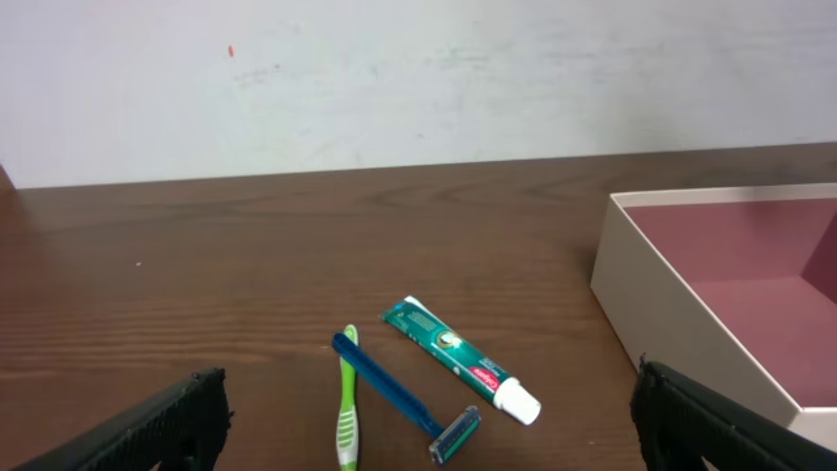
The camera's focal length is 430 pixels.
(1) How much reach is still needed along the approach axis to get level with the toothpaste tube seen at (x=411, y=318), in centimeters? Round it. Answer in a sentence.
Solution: Measured along the approach axis, the fingertips are short of the toothpaste tube seen at (x=411, y=318) by 20 cm.
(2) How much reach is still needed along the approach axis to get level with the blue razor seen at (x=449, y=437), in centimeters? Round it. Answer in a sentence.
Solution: Measured along the approach axis, the fingertips are short of the blue razor seen at (x=449, y=437) by 10 cm.
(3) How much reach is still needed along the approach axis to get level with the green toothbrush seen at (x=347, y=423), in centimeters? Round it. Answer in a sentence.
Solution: Measured along the approach axis, the fingertips are short of the green toothbrush seen at (x=347, y=423) by 11 cm.
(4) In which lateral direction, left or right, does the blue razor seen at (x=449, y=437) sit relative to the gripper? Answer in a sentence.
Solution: To bring the tool in line with the blue razor seen at (x=449, y=437), nudge it right.
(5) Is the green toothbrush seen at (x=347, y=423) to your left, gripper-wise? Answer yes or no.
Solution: Yes
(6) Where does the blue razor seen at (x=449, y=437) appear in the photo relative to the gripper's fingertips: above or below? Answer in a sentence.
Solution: In the photo, the blue razor seen at (x=449, y=437) is below the gripper's fingertips.
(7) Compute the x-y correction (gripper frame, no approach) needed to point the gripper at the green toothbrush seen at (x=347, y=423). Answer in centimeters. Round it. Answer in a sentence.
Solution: The in-plane displacement from the gripper axis to the green toothbrush seen at (x=347, y=423) amounts to 4 cm left and 14 cm down.
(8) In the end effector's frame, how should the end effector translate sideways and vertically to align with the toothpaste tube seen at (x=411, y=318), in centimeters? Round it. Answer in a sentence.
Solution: To center the toothpaste tube seen at (x=411, y=318) on the tool axis, the gripper moves 1 cm left and 13 cm down.
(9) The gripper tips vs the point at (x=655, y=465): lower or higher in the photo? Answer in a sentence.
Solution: The gripper tips are higher in the photo.
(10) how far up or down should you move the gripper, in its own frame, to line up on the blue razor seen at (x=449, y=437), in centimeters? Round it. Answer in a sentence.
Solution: The up/down move of the end effector in its own frame that lines it up with the blue razor seen at (x=449, y=437) is 14 cm down.
